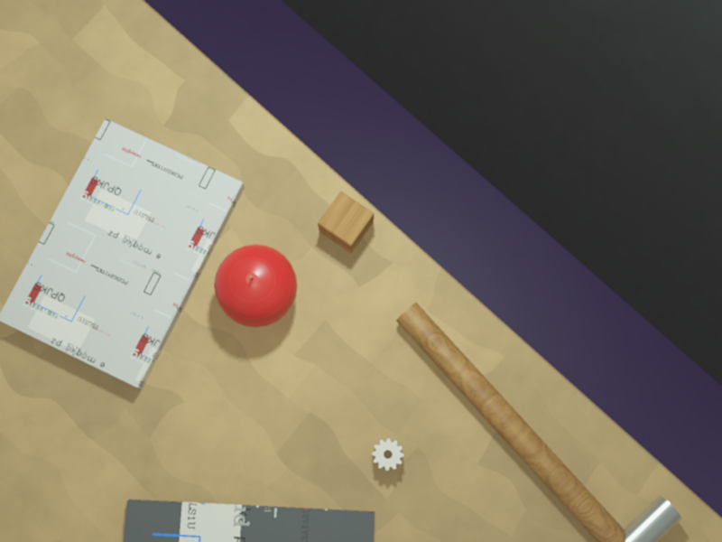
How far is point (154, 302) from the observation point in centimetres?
98.9

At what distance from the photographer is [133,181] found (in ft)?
3.313

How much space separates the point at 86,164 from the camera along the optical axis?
1.013 metres

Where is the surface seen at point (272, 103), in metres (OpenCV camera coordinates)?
(-0.161, -0.304, 2.022)

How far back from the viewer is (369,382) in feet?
3.263

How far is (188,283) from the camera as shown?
0.992m

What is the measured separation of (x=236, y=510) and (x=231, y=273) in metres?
0.206

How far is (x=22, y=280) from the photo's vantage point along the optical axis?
99.3 cm

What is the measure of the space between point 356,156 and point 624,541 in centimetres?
116.7

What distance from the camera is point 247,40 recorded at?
204.4cm

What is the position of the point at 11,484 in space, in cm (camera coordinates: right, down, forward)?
(-30.7, 18.8, 98.0)

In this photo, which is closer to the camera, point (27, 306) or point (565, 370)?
point (27, 306)

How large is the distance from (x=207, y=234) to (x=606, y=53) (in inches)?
21.11

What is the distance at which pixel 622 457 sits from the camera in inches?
38.64

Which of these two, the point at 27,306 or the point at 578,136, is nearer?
the point at 27,306

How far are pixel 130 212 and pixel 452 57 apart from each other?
0.762 meters

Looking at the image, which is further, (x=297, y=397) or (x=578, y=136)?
(x=578, y=136)

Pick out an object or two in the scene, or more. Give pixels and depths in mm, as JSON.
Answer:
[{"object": "cube", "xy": [346, 222], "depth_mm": 985}, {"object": "book", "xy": [122, 253], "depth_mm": 998}]
